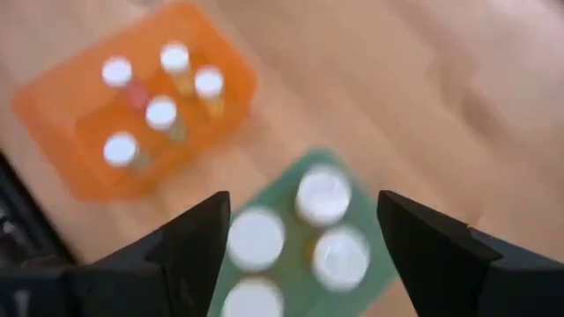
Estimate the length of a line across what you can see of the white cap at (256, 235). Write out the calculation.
Real size ≈ 4.9 cm
Endpoints: (256, 207), (256, 270)
Apparent size = 270 - 207 = 63 px
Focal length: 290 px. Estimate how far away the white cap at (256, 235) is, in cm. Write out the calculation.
Depth = focal length * real size / apparent size = 290 * 4.9 / 63 = 22.6 cm
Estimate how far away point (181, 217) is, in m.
0.083
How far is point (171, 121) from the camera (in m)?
0.255
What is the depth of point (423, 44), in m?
0.375
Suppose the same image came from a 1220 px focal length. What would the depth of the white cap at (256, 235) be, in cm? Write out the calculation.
Depth = focal length * real size / apparent size = 1220 * 4.9 / 63 = 94.9 cm
